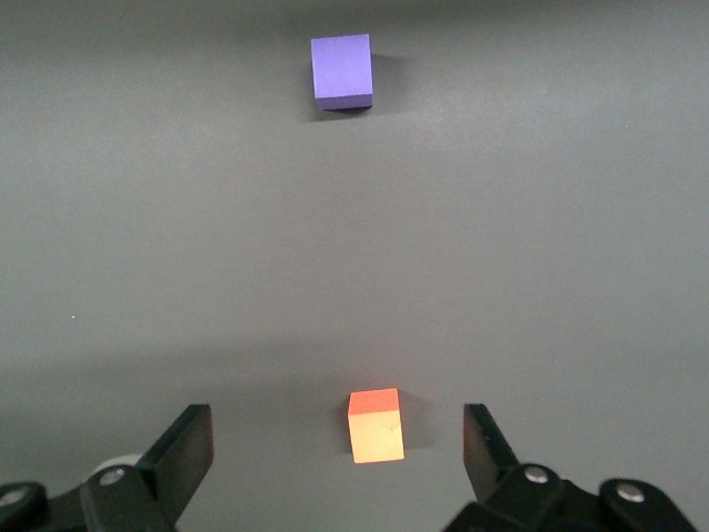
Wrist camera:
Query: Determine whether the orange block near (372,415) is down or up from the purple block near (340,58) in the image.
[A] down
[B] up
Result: A
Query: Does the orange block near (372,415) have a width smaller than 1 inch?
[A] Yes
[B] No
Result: B
